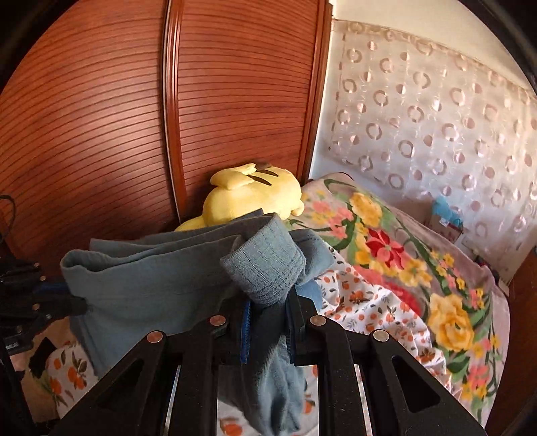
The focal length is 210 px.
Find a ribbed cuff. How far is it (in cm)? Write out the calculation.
Location: (268, 264)
Edges: (246, 241), (293, 285)
Span in pixels = sqrt((293 - 246)^2 + (285 - 241)^2) = 64 px
Physical span ≈ 3.1 cm
Distance from the camera = focal length * physical span / span in pixels = 210 * 3.1 / 64 = 10.2 cm
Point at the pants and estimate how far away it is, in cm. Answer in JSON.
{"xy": [161, 278], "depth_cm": 13.1}
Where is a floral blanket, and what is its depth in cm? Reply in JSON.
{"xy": [402, 254], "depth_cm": 67.1}
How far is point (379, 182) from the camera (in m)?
1.51
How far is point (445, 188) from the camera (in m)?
1.10
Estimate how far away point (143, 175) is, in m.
0.53
